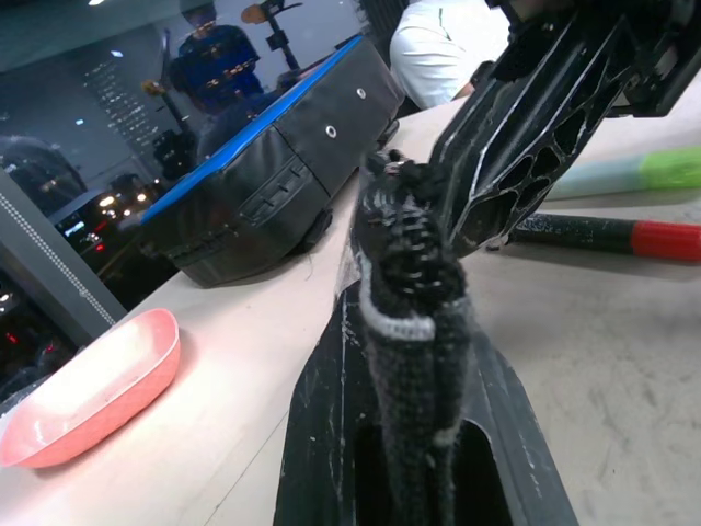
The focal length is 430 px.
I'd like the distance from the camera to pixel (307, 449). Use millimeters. 61
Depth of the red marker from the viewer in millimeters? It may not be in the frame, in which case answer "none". 229
